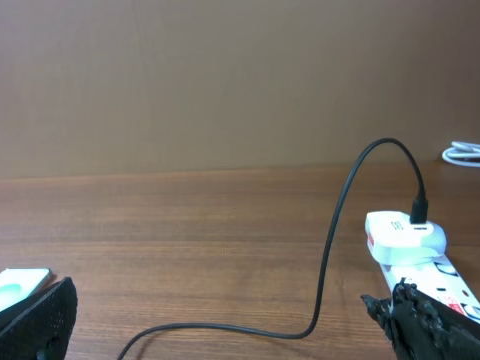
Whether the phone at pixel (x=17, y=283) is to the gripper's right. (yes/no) No
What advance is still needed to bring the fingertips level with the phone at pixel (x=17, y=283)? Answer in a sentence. Moving straight along its axis, the tool tip reaches the level of the phone at pixel (x=17, y=283) after 216 mm.
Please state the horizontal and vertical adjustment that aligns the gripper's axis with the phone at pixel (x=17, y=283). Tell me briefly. Move 252 mm to the left and 195 mm down.
